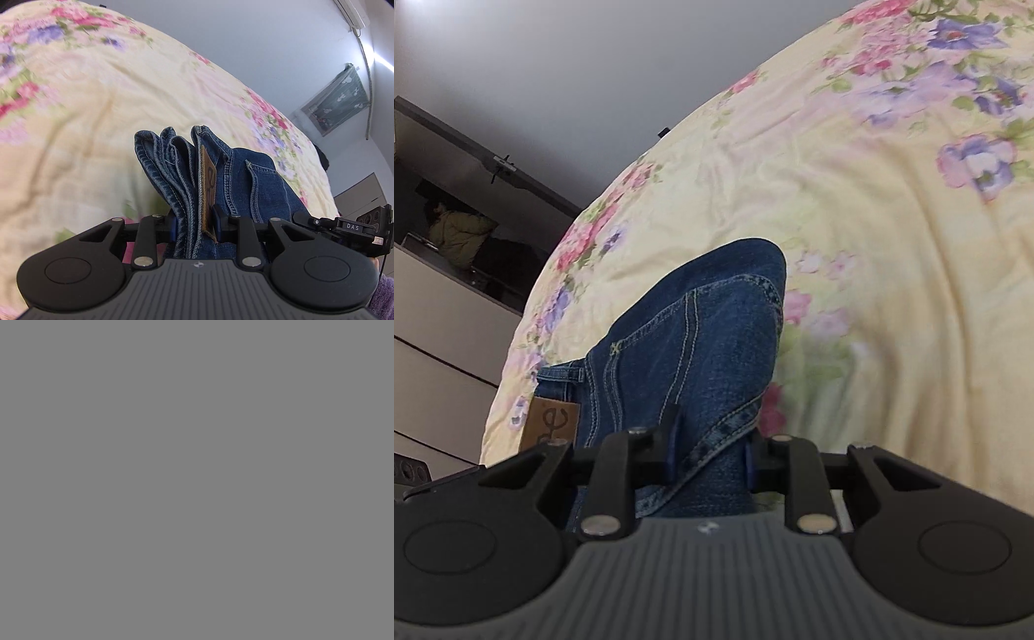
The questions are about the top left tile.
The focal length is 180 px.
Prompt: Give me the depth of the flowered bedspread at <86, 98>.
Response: 235 mm

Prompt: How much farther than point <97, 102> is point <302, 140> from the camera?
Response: 633 mm

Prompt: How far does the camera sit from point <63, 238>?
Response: 136 mm

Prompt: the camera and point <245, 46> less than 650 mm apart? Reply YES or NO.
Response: NO

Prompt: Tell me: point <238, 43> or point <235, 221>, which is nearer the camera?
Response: Point <235, 221>

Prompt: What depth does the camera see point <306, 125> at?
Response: 2264 mm

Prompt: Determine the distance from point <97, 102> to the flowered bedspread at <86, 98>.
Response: 21 mm

